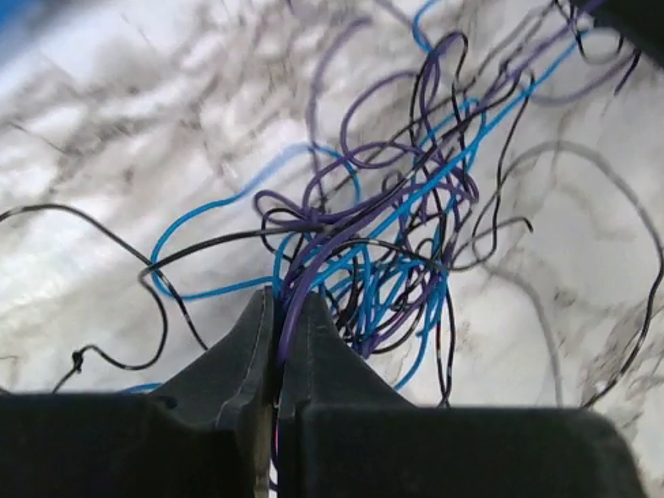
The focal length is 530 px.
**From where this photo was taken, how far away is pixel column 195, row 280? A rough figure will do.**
9 in or so.

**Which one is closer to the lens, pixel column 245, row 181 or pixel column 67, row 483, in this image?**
pixel column 67, row 483

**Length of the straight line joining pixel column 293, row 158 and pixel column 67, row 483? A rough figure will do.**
About 8 in.

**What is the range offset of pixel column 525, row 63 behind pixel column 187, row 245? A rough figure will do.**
The gap is 2 in.

